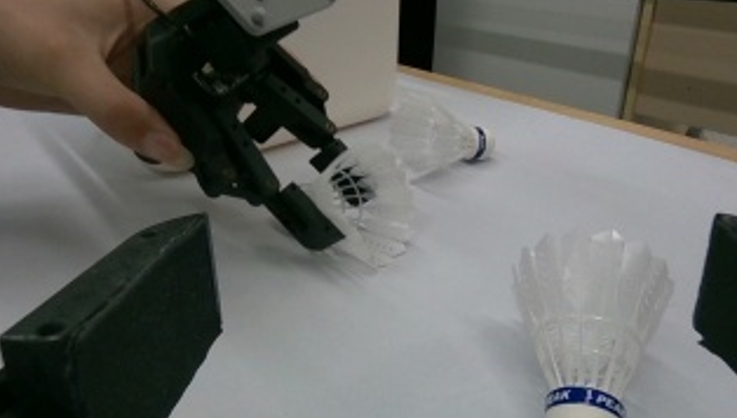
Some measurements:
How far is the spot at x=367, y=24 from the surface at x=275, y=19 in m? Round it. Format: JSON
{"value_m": 0.21}
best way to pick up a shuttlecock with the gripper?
Grip gently, ideally by the firm base
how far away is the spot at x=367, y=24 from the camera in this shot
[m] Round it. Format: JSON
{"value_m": 0.43}
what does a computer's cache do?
Keeps frequently used data close for faster access
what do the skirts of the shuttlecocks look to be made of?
They look like thin, translucent white plastic.
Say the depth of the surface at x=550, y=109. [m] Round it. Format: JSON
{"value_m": 0.52}
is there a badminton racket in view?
No, no racket in view
